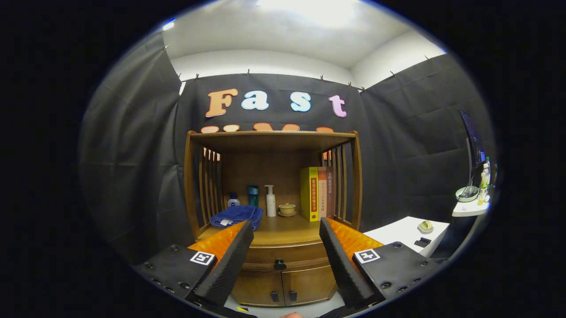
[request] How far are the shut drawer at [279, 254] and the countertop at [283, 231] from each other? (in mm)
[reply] roughly 135 millimetres
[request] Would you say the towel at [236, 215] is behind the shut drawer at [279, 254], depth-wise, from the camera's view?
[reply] yep
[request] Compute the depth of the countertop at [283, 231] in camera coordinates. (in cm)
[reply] roughly 50.3 centimetres
